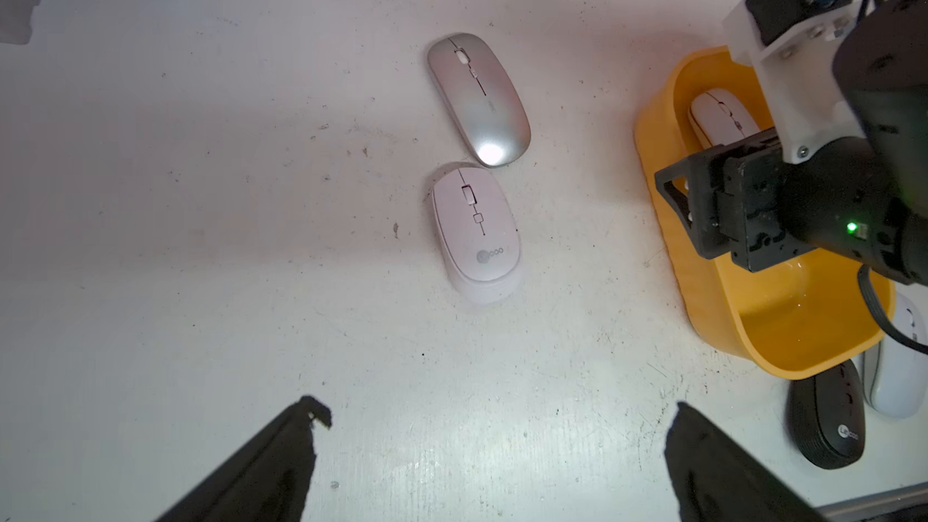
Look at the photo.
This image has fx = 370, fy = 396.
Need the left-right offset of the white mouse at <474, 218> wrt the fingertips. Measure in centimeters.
left 1.0 cm
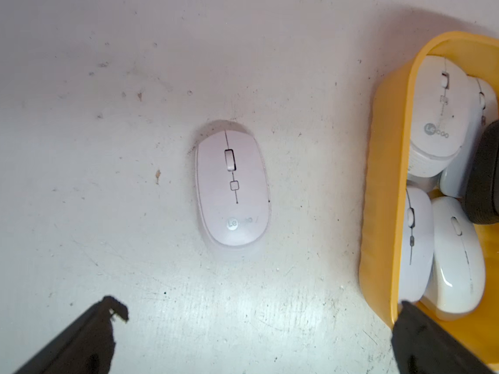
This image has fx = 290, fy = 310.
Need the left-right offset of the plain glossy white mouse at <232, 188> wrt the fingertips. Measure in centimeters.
left 1.5 cm
